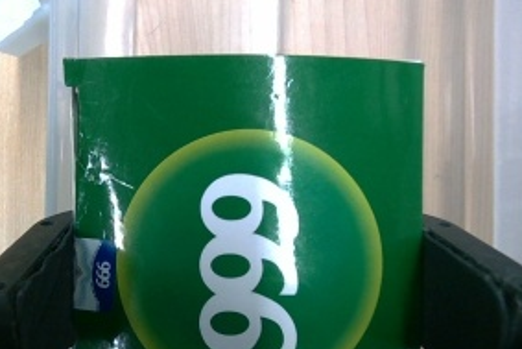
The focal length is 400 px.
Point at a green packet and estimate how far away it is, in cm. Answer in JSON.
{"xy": [249, 154], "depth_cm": 7.6}
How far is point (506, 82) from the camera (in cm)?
21.3
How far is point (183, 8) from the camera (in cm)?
21.1
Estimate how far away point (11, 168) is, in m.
0.208
